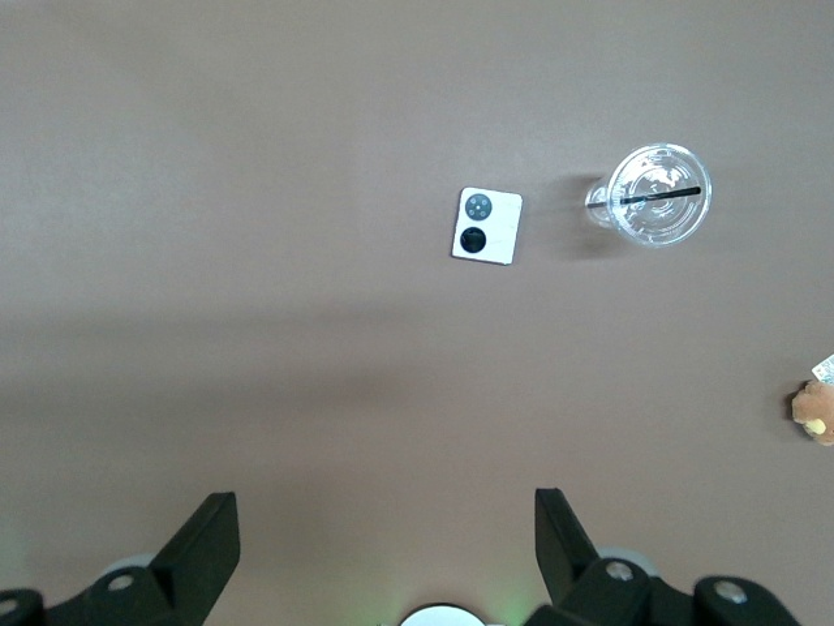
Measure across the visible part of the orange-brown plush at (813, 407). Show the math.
Actual size ≈ 7.0 cm
Edge pixels: (813, 381), (813, 437)
Size in the image = 437 − 381 = 56 px
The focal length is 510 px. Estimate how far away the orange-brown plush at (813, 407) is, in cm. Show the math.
Depth = focal length × actual size ÷ size in the image = 510 × 7.0 ÷ 56 = 63.8 cm
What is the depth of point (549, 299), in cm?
64.2
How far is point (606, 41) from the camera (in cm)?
58.5
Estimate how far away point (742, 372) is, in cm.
64.7
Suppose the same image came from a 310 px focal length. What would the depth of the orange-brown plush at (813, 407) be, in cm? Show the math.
Depth = focal length × actual size ÷ size in the image = 310 × 7.0 ÷ 56 = 38.8 cm
